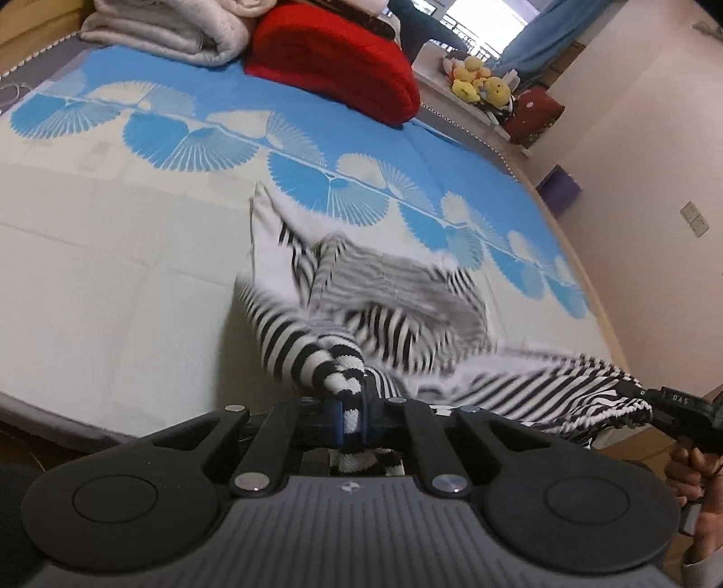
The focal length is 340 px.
From where the picture was taken, pixel column 145, row 326 is about 296 mm away.
For pixel column 403, row 490 versus pixel column 179, row 324, closer to the camera is pixel column 403, row 490.
From where the picture was taken, pixel column 569, row 106 is about 1406 mm away.
The depth at pixel column 190, row 253 is 373 mm.
Between pixel column 151, row 159 and pixel column 554, row 166, the one closer to the camera is pixel column 151, row 159.
